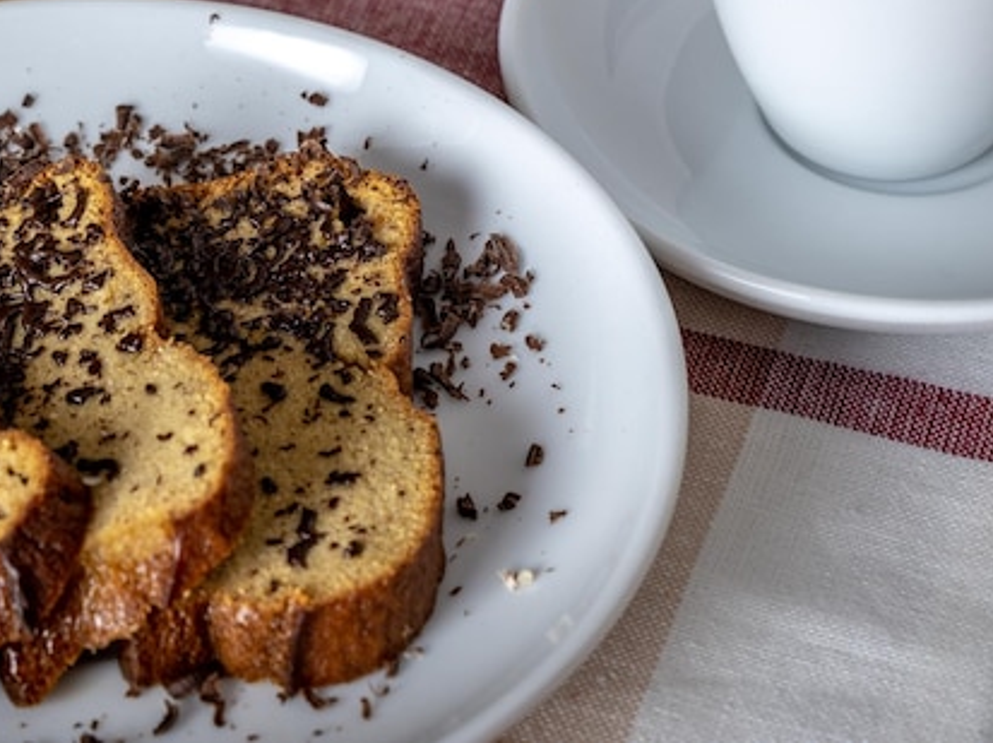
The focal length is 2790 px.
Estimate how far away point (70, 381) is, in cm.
49.6
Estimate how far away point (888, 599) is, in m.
0.491
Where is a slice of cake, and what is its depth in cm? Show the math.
Position in the image: (90, 400)
Edge pixels: (22, 174), (157, 607)
Size in the image = sqrt((157 - 22)**2 + (607 - 174)**2) = 454 px
True size ~ 8.0 cm
Depth = focal length * true size / size in the image = 2790 * 8.0 / 454 = 49.2 cm
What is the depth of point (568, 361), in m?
0.512
